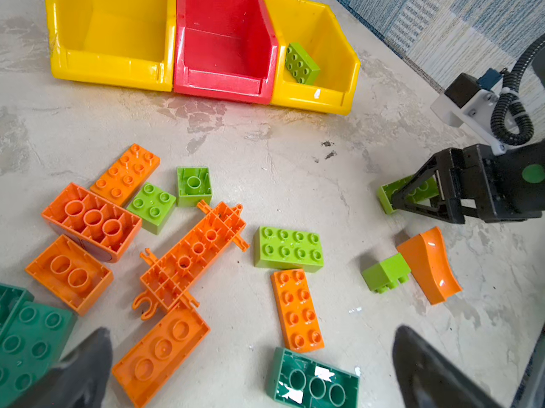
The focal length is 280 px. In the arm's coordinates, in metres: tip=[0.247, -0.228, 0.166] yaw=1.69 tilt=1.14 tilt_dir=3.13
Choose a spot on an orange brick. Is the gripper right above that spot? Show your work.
Orange brick: at (294, 302)
Where the gripper would land: (191, 381)
Offset right in the picture ≈ 0.083 m
Offset up in the picture ≈ 0.055 m
Picture right, in the arm's axes = (cos(yaw), sin(yaw)) = (cos(1.69), sin(1.69)) = (-0.119, 0.993)
Picture up, in the arm's axes = (-sin(yaw), cos(yaw)) = (-0.993, -0.119)
Move = offset right × picture right + offset up × picture up = 0.083 × (-0.119, 0.993) + 0.055 × (-0.993, -0.119) = (-0.064, 0.076) m
Goal = tip + move = (0.247, -0.228) + (-0.064, 0.076) = (0.183, -0.152) m
Length of the move = √((-0.064)² + 0.076²) = 0.099 m
Lined up (within 0.02 m)? 0.099 ≥ 0.02, so no
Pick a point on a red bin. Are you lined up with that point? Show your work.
Red bin: at (226, 42)
Where the gripper would land: (191, 381)
Offset right in the picture ≈ 0.002 m
Offset up in the picture ≈ 0.420 m
Picture right, in the arm's axes = (cos(yaw), sin(yaw)) = (cos(1.69), sin(1.69)) = (-0.119, 0.993)
Picture up, in the arm's axes = (-sin(yaw), cos(yaw)) = (-0.993, -0.119)
Move = offset right × picture right + offset up × picture up = 0.002 × (-0.119, 0.993) + 0.420 × (-0.993, -0.119) = (-0.417, -0.048) m
Goal = tip + move = (0.247, -0.228) + (-0.417, -0.048) = (-0.170, -0.276) m
Length of the move = √((-0.417)² + (-0.048)²) = 0.420 m
Lined up (within 0.02 m)? 0.420 ≥ 0.02, so no
